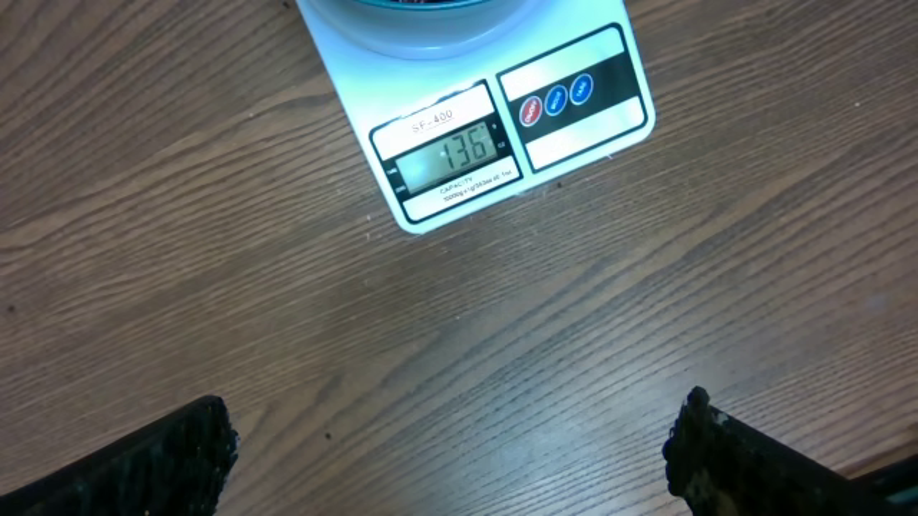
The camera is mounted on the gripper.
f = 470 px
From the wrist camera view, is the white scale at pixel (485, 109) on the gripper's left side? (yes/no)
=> no
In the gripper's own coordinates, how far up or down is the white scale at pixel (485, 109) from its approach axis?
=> up: 3.5 centimeters
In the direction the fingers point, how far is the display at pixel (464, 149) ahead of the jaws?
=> 18.2 centimeters
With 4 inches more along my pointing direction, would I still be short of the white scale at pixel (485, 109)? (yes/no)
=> yes
